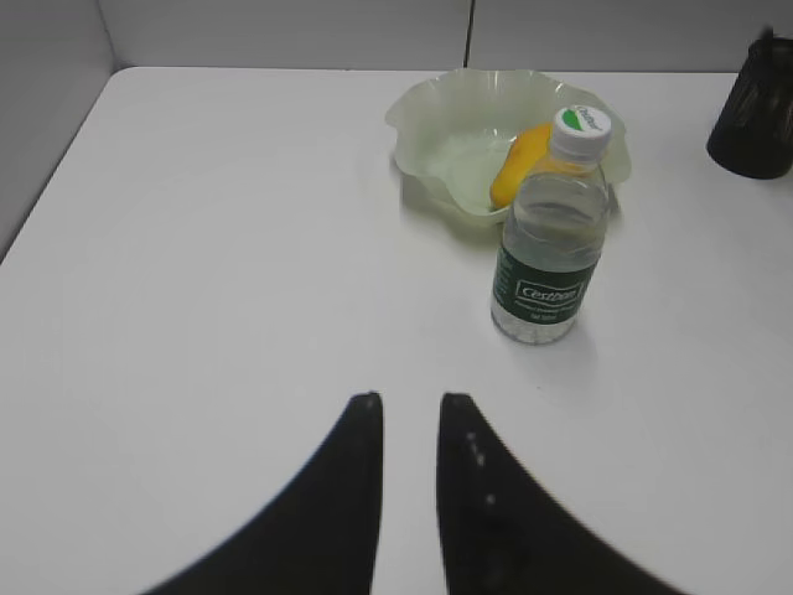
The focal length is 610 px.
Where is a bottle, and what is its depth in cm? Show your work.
Position in the image: (558, 220)
Endpoints: (508, 212), (603, 236)
Apparent size = √((603 - 508)² + (236 - 212)²) = 98 px
Actual size ≈ 5.8 cm
Distance from the camera = focal length · actual size / apparent size = 610 · 5.8 / 98 = 36.1 cm
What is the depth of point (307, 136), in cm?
60.5
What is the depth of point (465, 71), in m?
0.59
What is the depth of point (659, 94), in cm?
68.1
